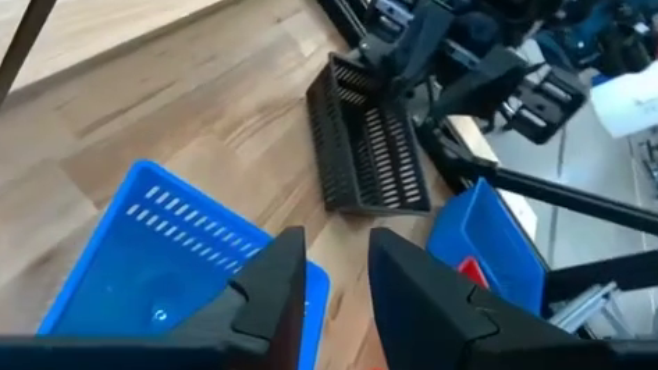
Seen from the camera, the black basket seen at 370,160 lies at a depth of 50 cm.
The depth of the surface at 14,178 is 25 cm.
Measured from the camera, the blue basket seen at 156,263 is 29 cm away.
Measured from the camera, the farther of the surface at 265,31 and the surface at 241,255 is the surface at 265,31.
